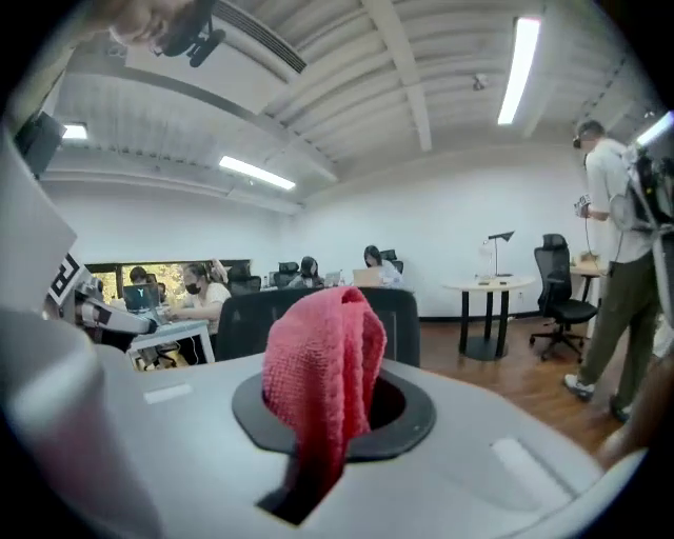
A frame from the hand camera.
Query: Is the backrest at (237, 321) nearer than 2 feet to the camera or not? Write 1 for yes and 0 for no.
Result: 1
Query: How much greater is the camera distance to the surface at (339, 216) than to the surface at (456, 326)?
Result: roughly 3.5 feet
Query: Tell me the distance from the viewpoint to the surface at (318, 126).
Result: roughly 5.6 feet
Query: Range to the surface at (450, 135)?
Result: roughly 5.6 feet
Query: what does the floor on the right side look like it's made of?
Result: brown wood or wood-look planks
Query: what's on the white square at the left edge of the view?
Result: a black geometric marker pattern
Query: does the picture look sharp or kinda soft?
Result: kinda soft and grainy
